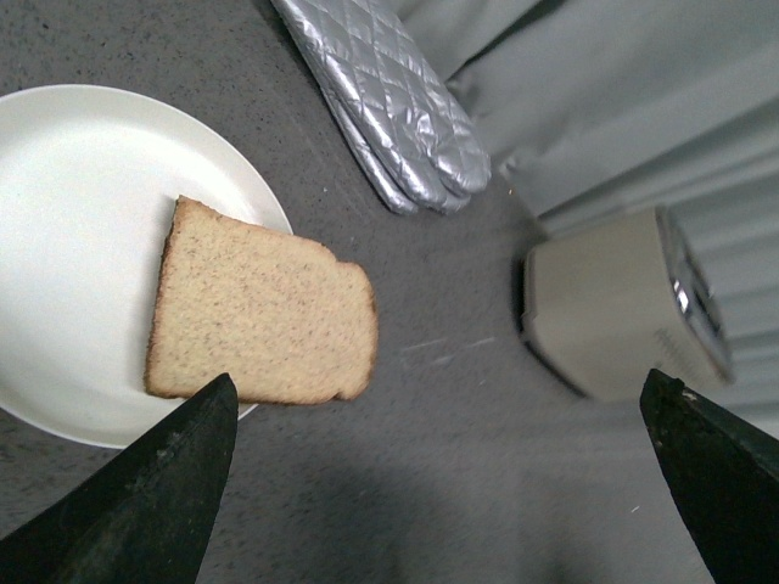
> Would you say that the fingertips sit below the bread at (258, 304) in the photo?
yes
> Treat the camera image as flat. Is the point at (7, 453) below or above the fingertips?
below
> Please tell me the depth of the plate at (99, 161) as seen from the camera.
about 0.252 m
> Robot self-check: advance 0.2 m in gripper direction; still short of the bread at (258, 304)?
no
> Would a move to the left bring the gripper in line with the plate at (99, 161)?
yes
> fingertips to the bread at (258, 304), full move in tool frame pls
left 0.084 m, down 0.074 m, forward 0.159 m
